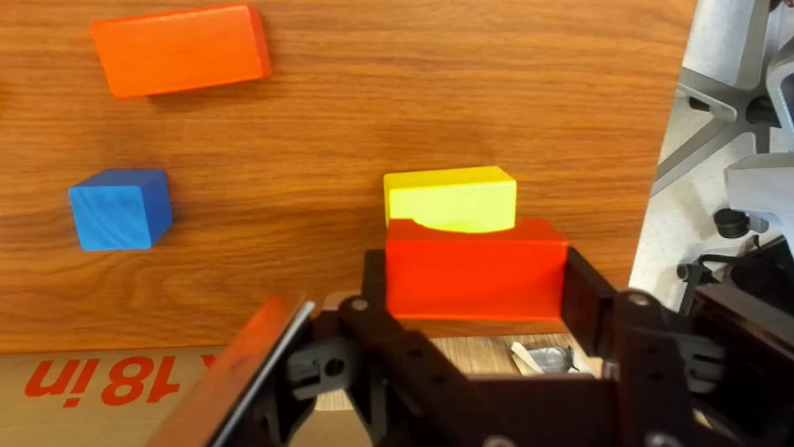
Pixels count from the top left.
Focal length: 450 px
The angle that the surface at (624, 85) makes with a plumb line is 90°.
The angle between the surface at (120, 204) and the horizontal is 2°.
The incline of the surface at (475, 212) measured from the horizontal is 6°.
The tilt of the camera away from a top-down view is 22°.
